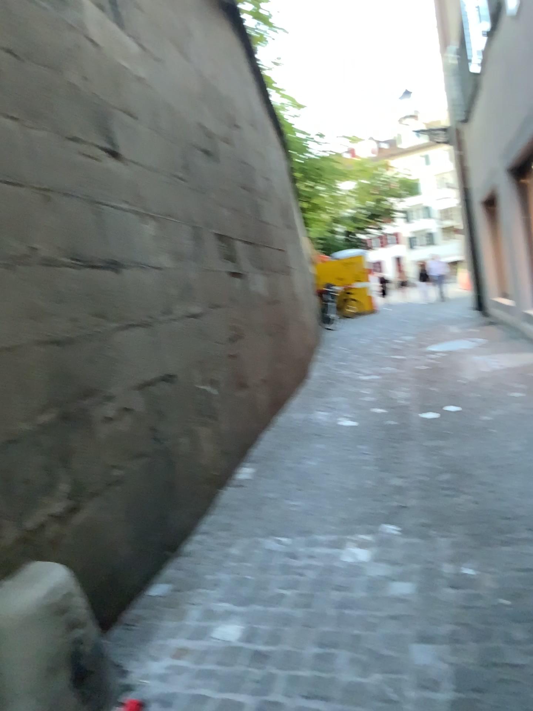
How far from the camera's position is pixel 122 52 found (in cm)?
343

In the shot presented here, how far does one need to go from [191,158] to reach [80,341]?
177 centimetres

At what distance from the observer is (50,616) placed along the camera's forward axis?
179 centimetres

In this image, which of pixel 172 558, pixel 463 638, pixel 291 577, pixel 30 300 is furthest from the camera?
pixel 172 558

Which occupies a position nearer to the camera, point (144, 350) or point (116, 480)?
point (116, 480)

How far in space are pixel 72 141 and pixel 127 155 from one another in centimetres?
39

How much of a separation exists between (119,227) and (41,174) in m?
0.45

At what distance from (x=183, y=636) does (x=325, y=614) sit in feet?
1.74

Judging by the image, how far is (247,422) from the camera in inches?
161

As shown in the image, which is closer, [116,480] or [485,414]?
[116,480]

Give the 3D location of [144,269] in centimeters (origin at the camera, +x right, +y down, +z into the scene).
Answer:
(-60, -39, 290)

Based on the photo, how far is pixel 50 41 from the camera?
2551 mm

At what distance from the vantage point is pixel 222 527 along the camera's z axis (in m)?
3.02

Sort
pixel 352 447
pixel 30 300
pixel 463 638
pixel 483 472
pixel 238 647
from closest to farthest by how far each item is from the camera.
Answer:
pixel 463 638, pixel 238 647, pixel 30 300, pixel 483 472, pixel 352 447

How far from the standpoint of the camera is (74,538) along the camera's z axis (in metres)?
2.34

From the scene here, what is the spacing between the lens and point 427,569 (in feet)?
7.76

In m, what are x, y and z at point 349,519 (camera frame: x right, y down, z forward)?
(0.42, 0.86, 2.95)

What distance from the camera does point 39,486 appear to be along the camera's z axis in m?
2.21

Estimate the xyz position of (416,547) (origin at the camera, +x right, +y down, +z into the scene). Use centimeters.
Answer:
(66, 87, 256)

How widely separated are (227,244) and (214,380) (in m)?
1.10

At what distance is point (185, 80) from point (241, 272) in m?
1.40

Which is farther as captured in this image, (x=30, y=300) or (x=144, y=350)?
(x=144, y=350)

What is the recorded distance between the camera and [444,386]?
494 cm
